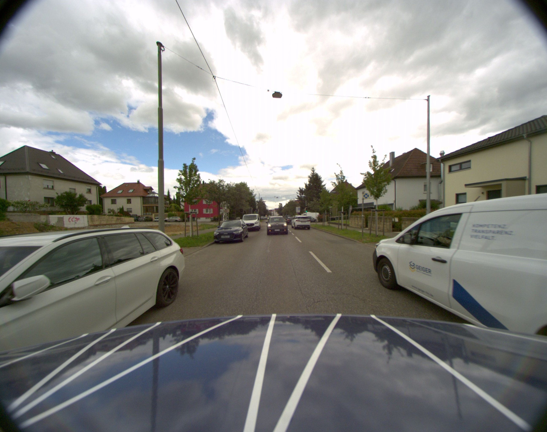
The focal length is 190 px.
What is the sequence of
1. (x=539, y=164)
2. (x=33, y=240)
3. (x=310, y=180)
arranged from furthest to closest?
(x=310, y=180), (x=33, y=240), (x=539, y=164)

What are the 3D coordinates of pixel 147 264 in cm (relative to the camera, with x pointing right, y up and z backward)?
(-212, -77, -319)

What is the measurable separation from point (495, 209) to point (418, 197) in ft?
38.5

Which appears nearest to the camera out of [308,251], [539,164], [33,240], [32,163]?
[308,251]

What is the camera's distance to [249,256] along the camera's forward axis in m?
8.17

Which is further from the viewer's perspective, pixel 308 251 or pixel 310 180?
pixel 310 180

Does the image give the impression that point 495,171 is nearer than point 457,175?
Yes

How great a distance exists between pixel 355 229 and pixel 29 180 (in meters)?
46.5

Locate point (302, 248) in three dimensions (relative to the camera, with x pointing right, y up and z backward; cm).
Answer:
(143, -153, -977)

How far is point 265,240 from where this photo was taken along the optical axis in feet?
42.8

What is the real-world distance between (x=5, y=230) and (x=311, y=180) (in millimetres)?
54333

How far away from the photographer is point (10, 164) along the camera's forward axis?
29.5 m

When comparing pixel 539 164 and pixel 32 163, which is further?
pixel 32 163

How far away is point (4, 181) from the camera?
28.9 m

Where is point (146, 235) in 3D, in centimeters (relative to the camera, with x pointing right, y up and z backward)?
(-1251, -167, -1883)

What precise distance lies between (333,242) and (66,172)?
157 ft

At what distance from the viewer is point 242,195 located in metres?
25.0

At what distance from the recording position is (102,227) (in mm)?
32300

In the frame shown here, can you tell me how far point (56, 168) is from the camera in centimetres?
3320

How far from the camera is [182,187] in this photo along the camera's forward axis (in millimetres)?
11384

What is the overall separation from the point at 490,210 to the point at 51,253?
2419 cm

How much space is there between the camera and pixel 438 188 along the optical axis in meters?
26.6

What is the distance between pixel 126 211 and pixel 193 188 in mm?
58420
